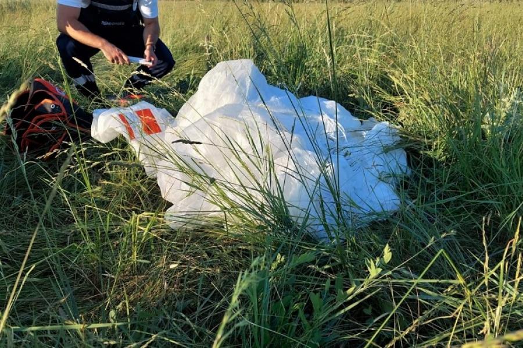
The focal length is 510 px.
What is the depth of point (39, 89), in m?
2.430
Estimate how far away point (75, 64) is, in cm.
314.8
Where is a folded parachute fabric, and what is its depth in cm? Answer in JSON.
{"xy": [261, 155], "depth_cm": 207.8}
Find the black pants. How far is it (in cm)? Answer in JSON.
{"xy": [121, 42], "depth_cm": 331.9}
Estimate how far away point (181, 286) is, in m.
1.762
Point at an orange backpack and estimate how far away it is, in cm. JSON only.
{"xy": [46, 119], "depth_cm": 231.6}
